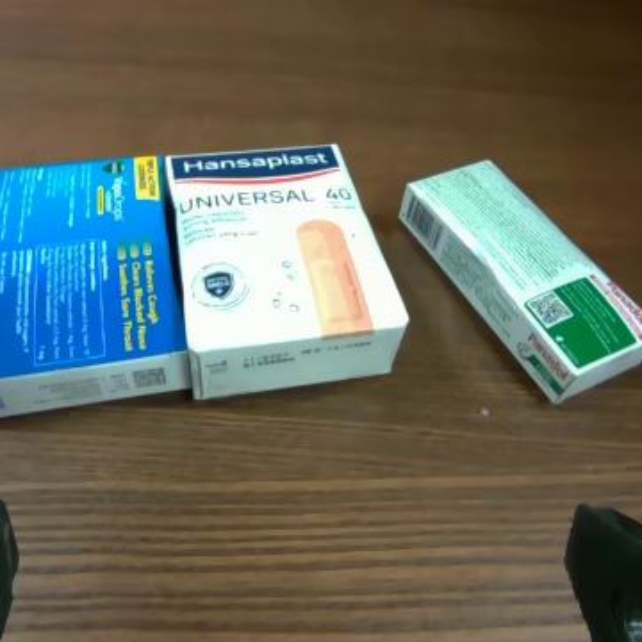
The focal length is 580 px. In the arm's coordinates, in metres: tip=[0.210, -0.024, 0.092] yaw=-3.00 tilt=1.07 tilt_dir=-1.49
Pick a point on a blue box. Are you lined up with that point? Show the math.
Blue box: at (63, 293)
Spot straight below the gripper: (271, 635)
Gap right in the picture ≈ -0.083 m
Gap up in the picture ≈ 0.106 m
Picture right, in the arm's axes = (cos(yaw), sin(yaw)) = (cos(-3.00), sin(-3.00)) = (-0.990, -0.141)
Picture up, in the arm's axes = (-sin(yaw), cos(yaw)) = (0.141, -0.990)
Move = gap right × picture right + gap up × picture up = -0.083 × (-0.990, -0.141) + 0.106 × (0.141, -0.990) = (0.097, -0.093) m
New position = tip + move = (0.210, -0.024) + (0.097, -0.093) = (0.307, -0.117) m
Length of the move = √(0.097² + (-0.093)²) = 0.134 m
Lined up (within 0.02 m)? 0.134 ≥ 0.02, so no
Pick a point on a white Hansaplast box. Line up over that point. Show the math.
White Hansaplast box: at (275, 268)
Spot straight below the gripper: (271, 635)
Gap right in the picture ≈ -0.006 m
Gap up in the picture ≈ 0.117 m
Picture right, in the arm's axes = (cos(yaw), sin(yaw)) = (cos(-3.00), sin(-3.00)) = (-0.990, -0.141)
Picture up, in the arm's axes = (-sin(yaw), cos(yaw)) = (0.141, -0.990)
Move = gap right × picture right + gap up × picture up = -0.006 × (-0.990, -0.141) + 0.117 × (0.141, -0.990) = (0.022, -0.115) m
New position = tip + move = (0.210, -0.024) + (0.022, -0.115) = (0.232, -0.139) m
Length of the move = √(0.022² + (-0.115)²) = 0.117 m
Lined up before the move (within 0.02 m)? 0.117 ≥ 0.02, so no
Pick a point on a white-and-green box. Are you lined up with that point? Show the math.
White-and-green box: at (525, 277)
Spot straight below the gripper: (271, 635)
Gap right in the picture ≈ 0.100 m
Gap up in the picture ≈ 0.131 m
Picture right, in the arm's axes = (cos(yaw), sin(yaw)) = (cos(-3.00), sin(-3.00)) = (-0.990, -0.141)
Picture up, in the arm's axes = (-sin(yaw), cos(yaw)) = (0.141, -0.990)
Move = gap right × picture right + gap up × picture up = 0.100 × (-0.990, -0.141) + 0.131 × (0.141, -0.990) = (-0.081, -0.144) m
New position = tip + move = (0.210, -0.024) + (-0.081, -0.144) = (0.129, -0.168) m
Length of the move = √((-0.081)² + (-0.144)²) = 0.165 m
Lined up (within 0.02 m)? 0.165 ≥ 0.02, so no
